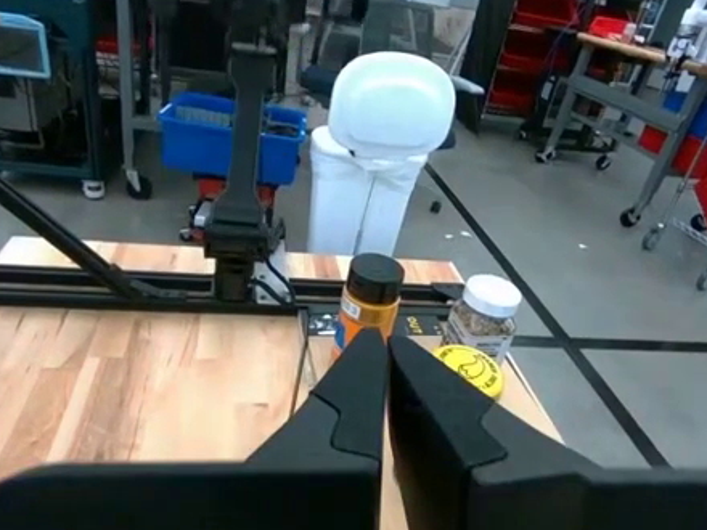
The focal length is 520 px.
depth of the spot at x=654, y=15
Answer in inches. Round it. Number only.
156
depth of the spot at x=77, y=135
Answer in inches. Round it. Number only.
104
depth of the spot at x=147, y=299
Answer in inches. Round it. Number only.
28
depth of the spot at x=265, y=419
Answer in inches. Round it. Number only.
23
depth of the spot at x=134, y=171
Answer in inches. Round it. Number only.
101
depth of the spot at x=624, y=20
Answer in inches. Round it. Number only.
164
